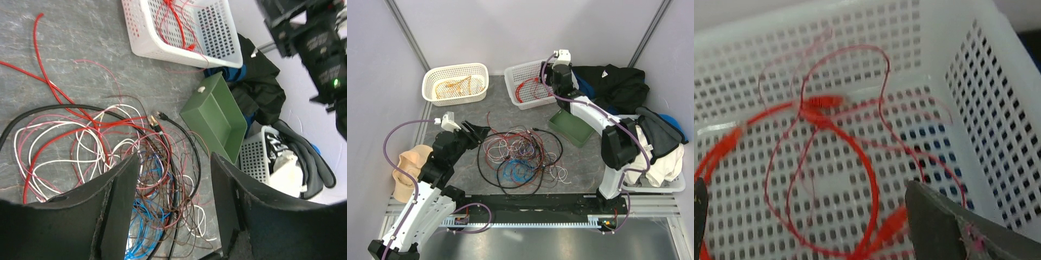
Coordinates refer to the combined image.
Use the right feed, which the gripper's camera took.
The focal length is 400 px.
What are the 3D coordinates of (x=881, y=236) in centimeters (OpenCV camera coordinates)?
(1.2, 9.0, 34.1)

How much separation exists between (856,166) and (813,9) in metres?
0.151

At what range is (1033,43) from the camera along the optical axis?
40.6 cm

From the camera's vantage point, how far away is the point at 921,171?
1.211 feet

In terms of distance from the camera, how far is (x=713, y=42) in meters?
0.354

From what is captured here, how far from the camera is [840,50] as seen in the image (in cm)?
39.6

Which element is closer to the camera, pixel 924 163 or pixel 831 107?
pixel 924 163

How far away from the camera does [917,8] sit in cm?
38.3

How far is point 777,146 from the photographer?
1.319ft

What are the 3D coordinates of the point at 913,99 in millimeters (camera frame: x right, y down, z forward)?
(46, -31, 421)

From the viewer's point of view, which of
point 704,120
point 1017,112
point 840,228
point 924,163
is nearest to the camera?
point 1017,112

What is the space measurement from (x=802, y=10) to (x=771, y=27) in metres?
0.032

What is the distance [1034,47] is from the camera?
40.1cm

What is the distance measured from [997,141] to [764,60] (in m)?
0.223

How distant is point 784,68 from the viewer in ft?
1.296

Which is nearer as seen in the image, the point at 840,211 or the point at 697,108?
the point at 840,211

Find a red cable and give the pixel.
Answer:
(734,137)

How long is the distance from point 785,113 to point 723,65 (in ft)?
0.273
